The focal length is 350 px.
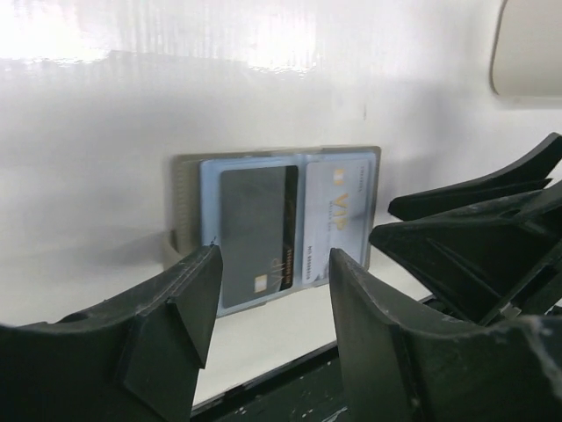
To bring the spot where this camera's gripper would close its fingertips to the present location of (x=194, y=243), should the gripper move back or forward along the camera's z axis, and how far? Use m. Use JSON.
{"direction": "forward", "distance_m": 0.047}

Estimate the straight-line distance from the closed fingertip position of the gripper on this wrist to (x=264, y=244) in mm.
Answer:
67

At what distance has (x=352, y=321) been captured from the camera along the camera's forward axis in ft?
0.315

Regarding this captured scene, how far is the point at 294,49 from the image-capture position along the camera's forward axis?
0.667ft

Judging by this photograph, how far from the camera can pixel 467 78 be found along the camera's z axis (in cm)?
30.6

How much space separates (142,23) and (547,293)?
9.47 inches

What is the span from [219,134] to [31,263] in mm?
110

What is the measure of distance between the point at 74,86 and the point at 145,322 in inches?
4.92

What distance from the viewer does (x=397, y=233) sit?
211 millimetres

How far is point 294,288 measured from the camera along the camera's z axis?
24.3 centimetres

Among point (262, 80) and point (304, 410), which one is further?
point (304, 410)

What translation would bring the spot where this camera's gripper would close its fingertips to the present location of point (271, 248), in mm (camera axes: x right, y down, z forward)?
(-3, 7, 71)

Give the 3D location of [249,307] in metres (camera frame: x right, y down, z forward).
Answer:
(-0.023, 0.065, 0.234)

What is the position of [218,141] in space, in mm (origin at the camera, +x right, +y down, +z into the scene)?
(-36, -39, 192)

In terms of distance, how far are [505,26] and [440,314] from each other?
1.120 ft

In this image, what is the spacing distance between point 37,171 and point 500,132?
0.407 meters

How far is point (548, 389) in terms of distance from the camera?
0.099 ft

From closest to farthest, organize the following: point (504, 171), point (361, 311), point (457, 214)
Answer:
point (361, 311) < point (457, 214) < point (504, 171)

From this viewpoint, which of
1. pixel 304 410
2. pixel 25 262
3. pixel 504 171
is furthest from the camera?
pixel 304 410

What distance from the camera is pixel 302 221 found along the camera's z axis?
229 millimetres

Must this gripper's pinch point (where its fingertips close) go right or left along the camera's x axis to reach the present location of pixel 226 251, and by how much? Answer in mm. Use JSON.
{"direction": "left", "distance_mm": 28}

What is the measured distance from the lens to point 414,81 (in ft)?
0.880

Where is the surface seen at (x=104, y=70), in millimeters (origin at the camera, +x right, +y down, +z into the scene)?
(-80, -64, 153)

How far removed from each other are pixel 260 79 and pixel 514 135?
1.084ft

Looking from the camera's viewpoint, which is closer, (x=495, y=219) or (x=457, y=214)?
(x=495, y=219)

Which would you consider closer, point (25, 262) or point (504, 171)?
point (25, 262)

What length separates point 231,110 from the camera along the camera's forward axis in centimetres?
19.1
